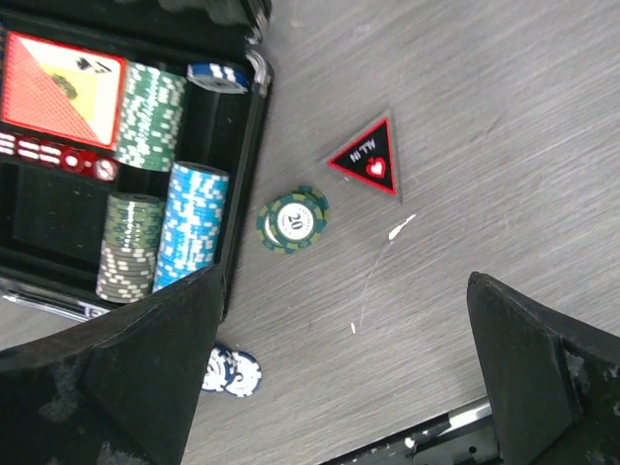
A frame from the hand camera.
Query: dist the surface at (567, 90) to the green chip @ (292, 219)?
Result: Approximately 21.2 centimetres.
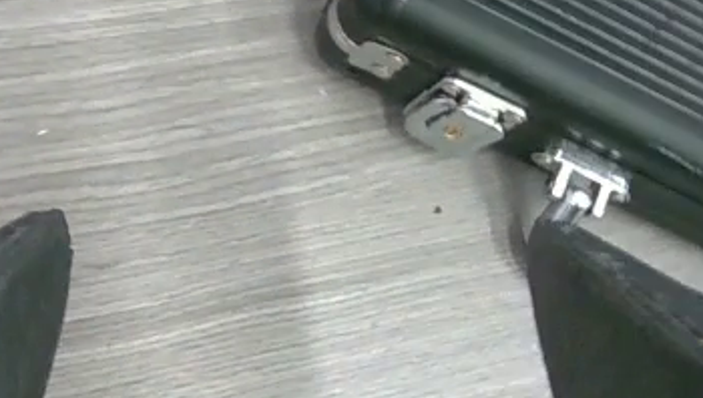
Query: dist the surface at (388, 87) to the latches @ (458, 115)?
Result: Approximately 2.8 centimetres.
